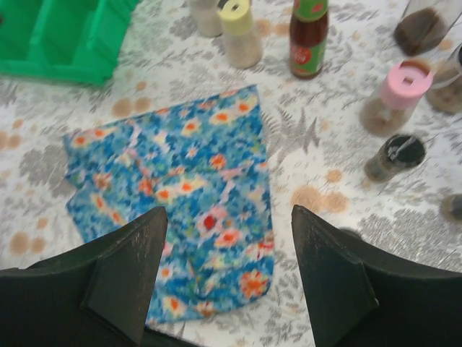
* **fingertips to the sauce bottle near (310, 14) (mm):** 295
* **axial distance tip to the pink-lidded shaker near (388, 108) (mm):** 209
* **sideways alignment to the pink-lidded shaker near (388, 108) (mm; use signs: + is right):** 196
